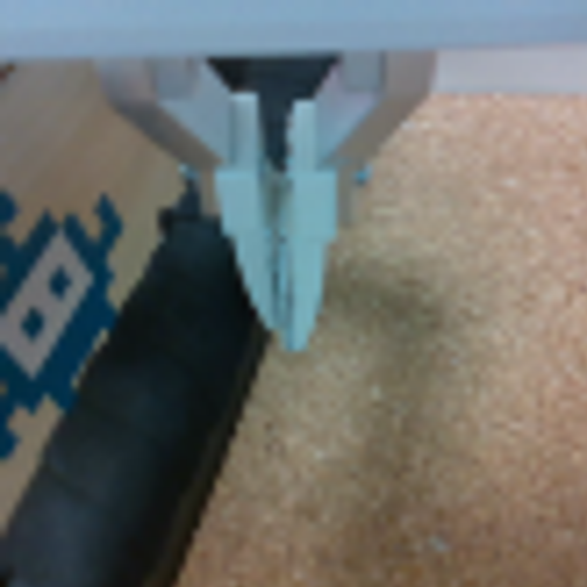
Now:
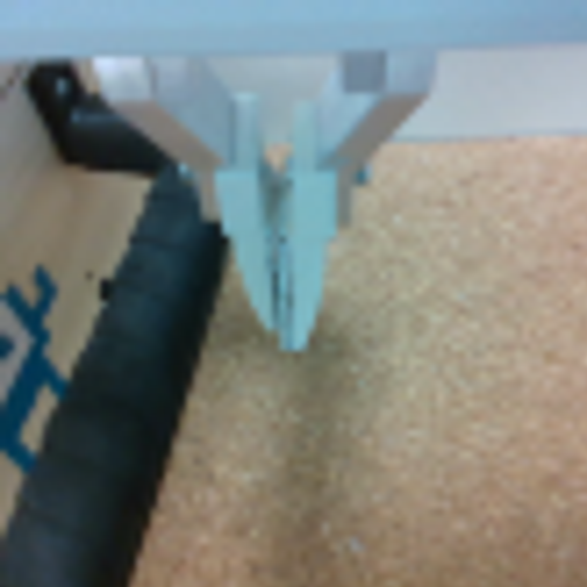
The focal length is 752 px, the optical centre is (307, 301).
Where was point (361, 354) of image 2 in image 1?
[457, 329]
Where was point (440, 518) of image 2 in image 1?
[541, 527]
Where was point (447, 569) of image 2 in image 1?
out of view
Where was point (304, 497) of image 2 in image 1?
[382, 484]
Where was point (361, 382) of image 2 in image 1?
[455, 362]
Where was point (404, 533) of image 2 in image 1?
[497, 538]
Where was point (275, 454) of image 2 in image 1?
[352, 433]
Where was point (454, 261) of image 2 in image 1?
[576, 231]
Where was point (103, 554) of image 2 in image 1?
[137, 535]
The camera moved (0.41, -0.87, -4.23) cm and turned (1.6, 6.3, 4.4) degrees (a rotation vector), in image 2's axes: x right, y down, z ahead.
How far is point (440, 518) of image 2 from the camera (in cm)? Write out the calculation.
Match in image 1: (541, 527)
Lens distortion: small
Without the rotation = (541, 527) rotated by (-1.6, -6.3, -4.4) degrees = (471, 528)
Shift in x = 471 − 440 = 31 px
Pixels from centre = 471 − 307 = 164 px
Depth = (focal length × move right − pixels from centre × move ahead) / shift = (752 × 0.41 − 164 × (-4.23)) / 31 = (308.32 − (-693.72)) / 31 = 1002.04 / 31 = 32.3 cm
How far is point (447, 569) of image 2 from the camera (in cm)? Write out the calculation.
Match in image 1: out of view, so can't triangulate
Depth ≈ 31.4 cm
